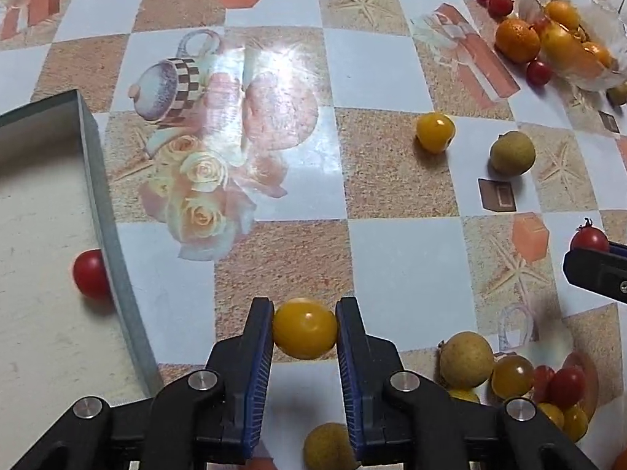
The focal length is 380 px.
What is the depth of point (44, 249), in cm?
15.2
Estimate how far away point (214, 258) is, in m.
0.169
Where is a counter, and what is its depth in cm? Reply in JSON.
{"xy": [363, 246], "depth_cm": 18.0}
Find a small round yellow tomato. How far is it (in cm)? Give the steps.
Pixel: (305, 329)
Endpoints: (305, 297), (305, 359)
Apparent size = 359 − 297 = 62 px
True size ≈ 1.9 cm
Distance from the camera = focal length × true size ÷ apparent size = 380 × 1.9 ÷ 62 = 11.6 cm
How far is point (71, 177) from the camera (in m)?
0.168
